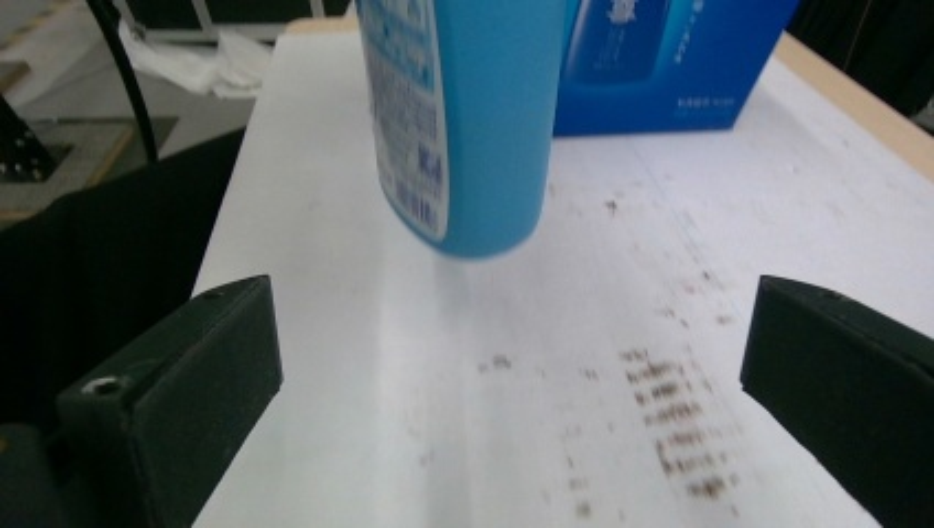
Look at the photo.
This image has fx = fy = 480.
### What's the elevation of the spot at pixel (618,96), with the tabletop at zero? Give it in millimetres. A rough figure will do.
Its height is 35 millimeters.

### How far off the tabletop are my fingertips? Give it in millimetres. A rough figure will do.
I'd estimate 122 millimeters.

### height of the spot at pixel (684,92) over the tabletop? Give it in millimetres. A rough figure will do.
It's 36 millimeters up.

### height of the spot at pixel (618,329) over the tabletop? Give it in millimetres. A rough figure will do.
It's 0 millimeters up.

